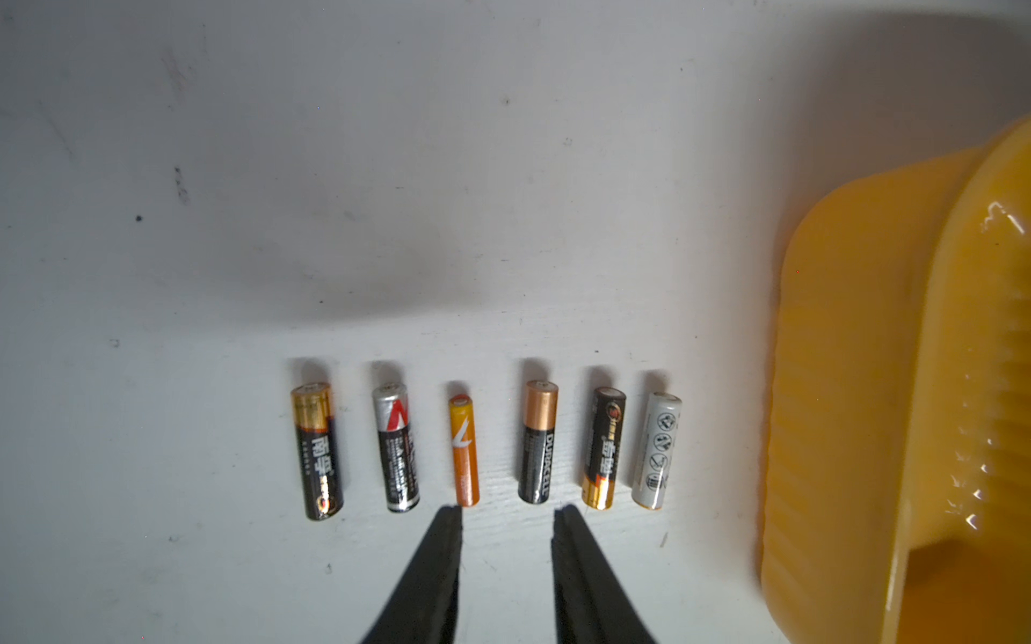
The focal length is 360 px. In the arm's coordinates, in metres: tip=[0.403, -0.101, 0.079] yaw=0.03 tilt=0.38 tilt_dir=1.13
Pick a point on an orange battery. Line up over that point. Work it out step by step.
Orange battery: at (463, 430)
Going straight down, the gripper lands at: (485, 419)
Error right in the picture ≈ -0.010 m
Error up in the picture ≈ 0.000 m
Picture right, in the arm's axes = (cos(yaw), sin(yaw)) = (cos(0.03), sin(0.03)) = (1.000, 0.030)
Picture up, in the arm's axes = (-sin(yaw), cos(yaw)) = (-0.030, 1.000)
Move = error right * picture right + error up * picture up = -0.010 * (1.000, 0.030) + 0.000 * (-0.030, 1.000) = (-0.010, 0.000) m
Target = tip + move = (0.403, -0.101) + (-0.010, 0.000) = (0.393, -0.101) m
Distance to move = sqrt((-0.010)^2 + 0.000^2) = 0.010 m
Lined up before moving (within 0.02 m)? 0.010 < 0.02, so yes
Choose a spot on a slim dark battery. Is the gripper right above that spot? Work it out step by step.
Slim dark battery: at (313, 396)
Going straight down, the gripper lands at: (485, 419)
Error right in the picture ≈ -0.065 m
Error up in the picture ≈ 0.018 m
Picture right, in the arm's axes = (cos(yaw), sin(yaw)) = (cos(0.03), sin(0.03)) = (1.000, 0.030)
Picture up, in the arm's axes = (-sin(yaw), cos(yaw)) = (-0.030, 1.000)
Move = error right * picture right + error up * picture up = -0.065 * (1.000, 0.030) + 0.018 * (-0.030, 1.000) = (-0.066, 0.016) m
Target = tip + move = (0.403, -0.101) + (-0.066, 0.016) = (0.337, -0.085) m
Distance to move = sqrt((-0.066)^2 + 0.016^2) = 0.068 m
Lined up (within 0.02 m)? 0.068 >= 0.02, so no
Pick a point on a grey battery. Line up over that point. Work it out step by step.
Grey battery: at (663, 405)
Going straight down, the gripper lands at: (485, 419)
Error right in the picture ≈ 0.077 m
Error up in the picture ≈ 0.005 m
Picture right, in the arm's axes = (cos(yaw), sin(yaw)) = (cos(0.03), sin(0.03)) = (1.000, 0.030)
Picture up, in the arm's axes = (-sin(yaw), cos(yaw)) = (-0.030, 1.000)
Move = error right * picture right + error up * picture up = 0.077 * (1.000, 0.030) + 0.005 * (-0.030, 1.000) = (0.077, 0.007) m
Target = tip + move = (0.403, -0.101) + (0.077, 0.007) = (0.480, -0.094) m
Distance to move = sqrt(0.077^2 + 0.007^2) = 0.077 m
Lined up before moving (within 0.02 m)? 0.077 >= 0.02, so no
